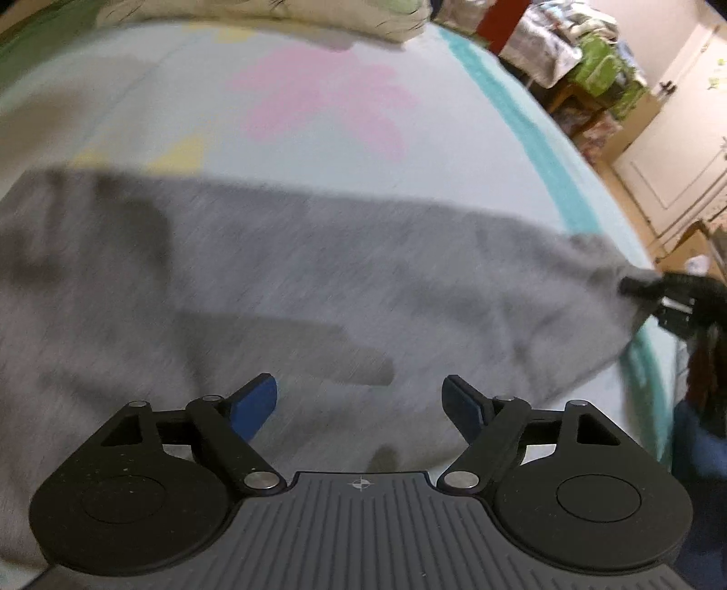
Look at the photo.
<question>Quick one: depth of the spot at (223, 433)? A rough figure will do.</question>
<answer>8 centimeters or so.</answer>
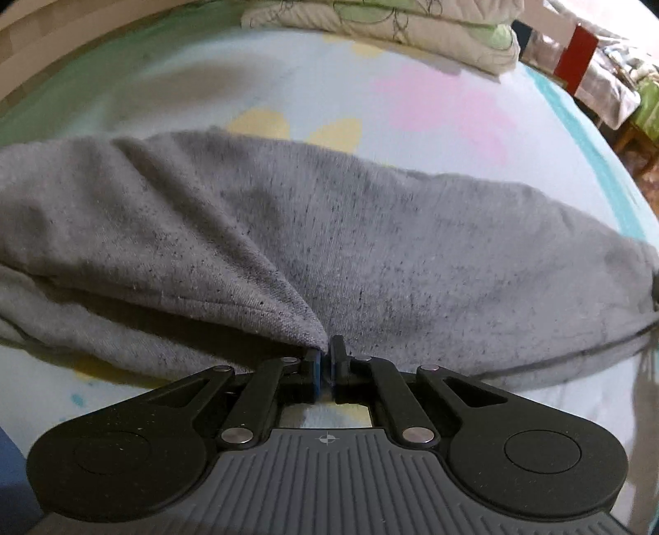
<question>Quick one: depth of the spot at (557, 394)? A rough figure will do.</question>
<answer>18 centimeters or so.</answer>
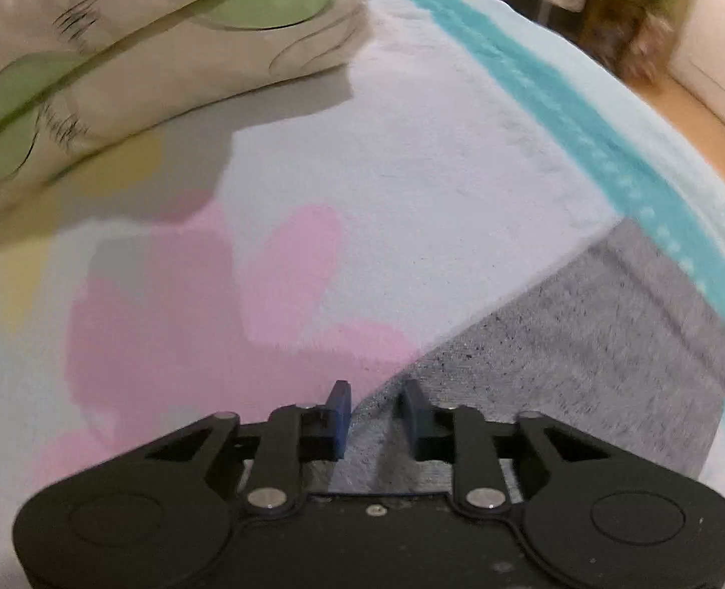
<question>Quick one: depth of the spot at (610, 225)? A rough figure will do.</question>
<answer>24 centimeters or so.</answer>
